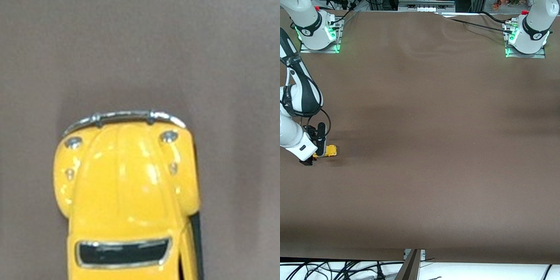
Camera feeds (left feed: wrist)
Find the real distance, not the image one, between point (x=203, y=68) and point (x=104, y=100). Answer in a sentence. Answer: The vector from point (x=203, y=68) to point (x=104, y=100) has a length of 3.5cm.
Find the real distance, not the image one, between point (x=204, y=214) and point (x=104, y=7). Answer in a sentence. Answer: The vector from point (x=204, y=214) to point (x=104, y=7) has a length of 7.8cm.
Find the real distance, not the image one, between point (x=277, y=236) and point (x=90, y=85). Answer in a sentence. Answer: The vector from point (x=277, y=236) to point (x=90, y=85) has a length of 8.3cm.
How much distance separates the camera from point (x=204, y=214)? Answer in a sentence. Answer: The camera sees point (x=204, y=214) at a depth of 18.9cm.
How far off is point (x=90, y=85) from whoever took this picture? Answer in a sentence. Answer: In camera coordinates, point (x=90, y=85) has a depth of 18.8cm.
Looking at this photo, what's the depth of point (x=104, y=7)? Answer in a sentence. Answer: Point (x=104, y=7) appears at a camera distance of 18.4cm.
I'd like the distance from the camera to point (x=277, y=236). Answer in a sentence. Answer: Point (x=277, y=236) has a depth from the camera of 18.7cm.
